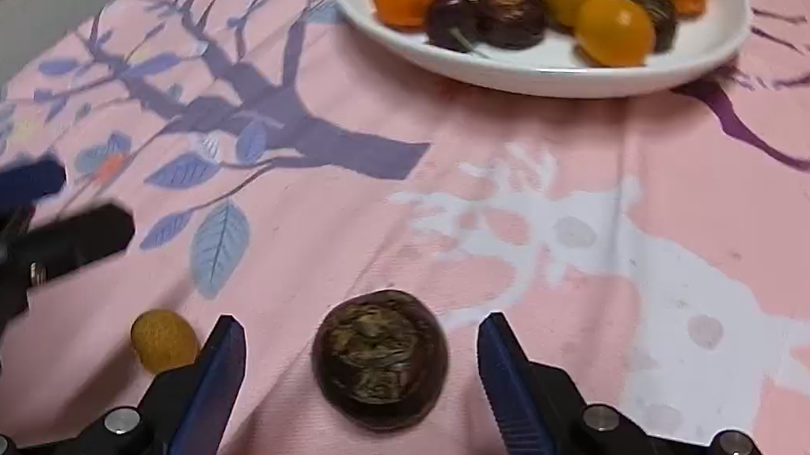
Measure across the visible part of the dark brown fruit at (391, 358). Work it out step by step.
Actual size ≈ 4.1 cm
Endpoints: (320, 389), (445, 335)
Size in pixels = sqrt((445 - 320)^2 + (389 - 335)^2) = 136 px
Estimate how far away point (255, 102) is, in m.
0.254
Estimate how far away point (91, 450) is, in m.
0.064
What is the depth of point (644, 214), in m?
0.169
